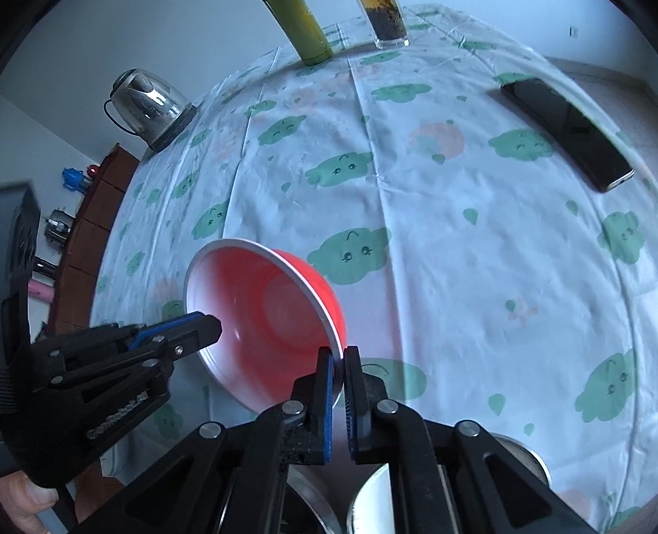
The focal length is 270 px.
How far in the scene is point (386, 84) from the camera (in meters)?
0.272

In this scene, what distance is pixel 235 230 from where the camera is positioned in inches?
10.59

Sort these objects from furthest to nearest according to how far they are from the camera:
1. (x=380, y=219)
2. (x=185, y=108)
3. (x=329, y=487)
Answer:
(x=185, y=108), (x=380, y=219), (x=329, y=487)

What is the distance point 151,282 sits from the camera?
31.5 cm

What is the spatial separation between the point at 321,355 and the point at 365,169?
17.7cm

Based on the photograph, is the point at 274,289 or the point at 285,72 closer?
the point at 274,289

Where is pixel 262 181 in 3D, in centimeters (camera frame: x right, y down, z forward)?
(-7.5, -9.7, 28.4)

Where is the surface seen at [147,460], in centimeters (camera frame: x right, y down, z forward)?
(-23.8, 24.3, 21.2)

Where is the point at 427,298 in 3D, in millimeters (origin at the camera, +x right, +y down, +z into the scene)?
(65, 20, 167)

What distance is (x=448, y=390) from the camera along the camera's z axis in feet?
0.455

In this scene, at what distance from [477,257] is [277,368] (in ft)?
0.510

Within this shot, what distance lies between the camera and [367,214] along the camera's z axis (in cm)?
21.0

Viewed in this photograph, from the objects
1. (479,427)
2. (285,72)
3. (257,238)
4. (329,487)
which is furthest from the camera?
(285,72)

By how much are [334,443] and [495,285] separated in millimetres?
153

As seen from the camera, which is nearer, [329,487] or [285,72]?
[329,487]

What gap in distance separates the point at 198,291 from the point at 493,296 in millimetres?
192

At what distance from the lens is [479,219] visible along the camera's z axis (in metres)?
0.170

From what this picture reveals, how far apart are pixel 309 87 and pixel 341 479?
1.522ft

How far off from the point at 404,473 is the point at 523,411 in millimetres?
126

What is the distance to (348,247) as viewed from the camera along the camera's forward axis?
206 mm

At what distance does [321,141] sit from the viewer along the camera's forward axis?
26.9cm

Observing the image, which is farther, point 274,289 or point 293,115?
point 293,115

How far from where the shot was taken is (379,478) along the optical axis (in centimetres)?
9.8
